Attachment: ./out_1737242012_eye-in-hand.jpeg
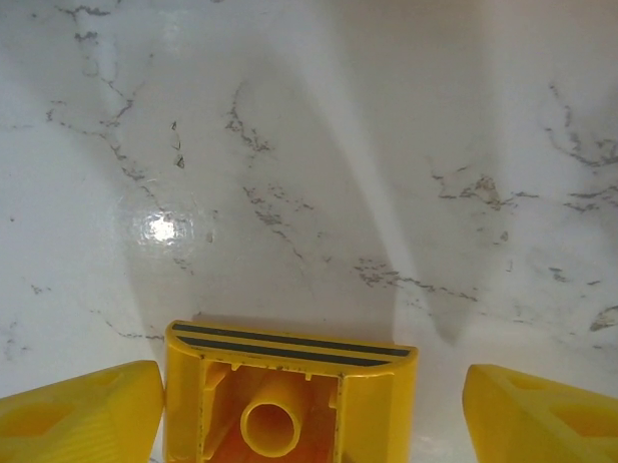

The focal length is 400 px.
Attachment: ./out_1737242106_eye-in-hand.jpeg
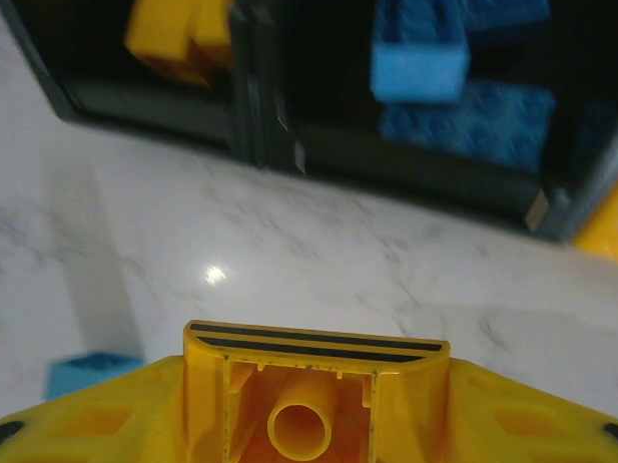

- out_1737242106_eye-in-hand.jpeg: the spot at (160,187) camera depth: 21.9 centimetres.
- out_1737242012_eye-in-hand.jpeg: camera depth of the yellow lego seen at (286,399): 8.5 centimetres.
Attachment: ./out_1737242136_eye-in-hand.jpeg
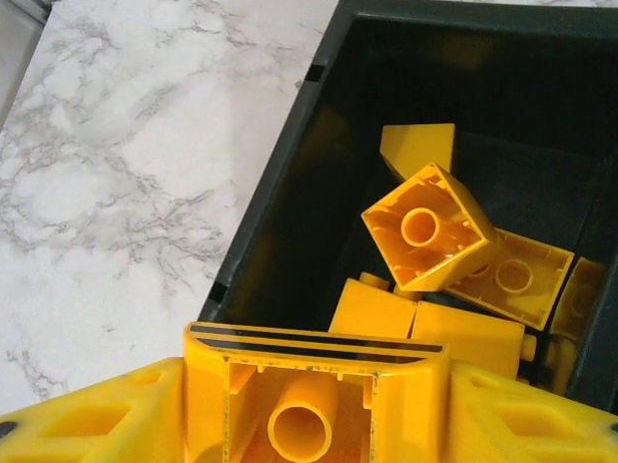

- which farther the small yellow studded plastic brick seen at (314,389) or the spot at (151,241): The spot at (151,241).
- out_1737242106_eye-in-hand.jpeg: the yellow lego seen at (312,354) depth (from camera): 7.9 centimetres.
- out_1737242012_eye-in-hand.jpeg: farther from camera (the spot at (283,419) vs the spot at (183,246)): The spot at (183,246).
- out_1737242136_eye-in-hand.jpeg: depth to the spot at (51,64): 38.9 centimetres.
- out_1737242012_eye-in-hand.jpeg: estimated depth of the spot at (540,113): 9.1 centimetres.
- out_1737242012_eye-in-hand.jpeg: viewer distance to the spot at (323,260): 10.3 centimetres.
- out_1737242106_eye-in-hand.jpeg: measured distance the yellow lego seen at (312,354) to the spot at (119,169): 19.4 centimetres.
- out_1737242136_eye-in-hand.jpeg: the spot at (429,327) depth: 15.3 centimetres.
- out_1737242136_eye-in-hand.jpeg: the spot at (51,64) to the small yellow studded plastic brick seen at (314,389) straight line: 44.8 centimetres.
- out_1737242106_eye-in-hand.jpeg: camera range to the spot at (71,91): 18.9 centimetres.
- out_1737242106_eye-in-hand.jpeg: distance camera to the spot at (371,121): 18.6 centimetres.
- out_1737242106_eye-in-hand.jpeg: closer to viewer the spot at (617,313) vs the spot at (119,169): The spot at (617,313).
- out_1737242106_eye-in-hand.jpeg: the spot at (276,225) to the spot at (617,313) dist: 15.2 centimetres.
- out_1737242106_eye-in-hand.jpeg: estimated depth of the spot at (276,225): 19.9 centimetres.
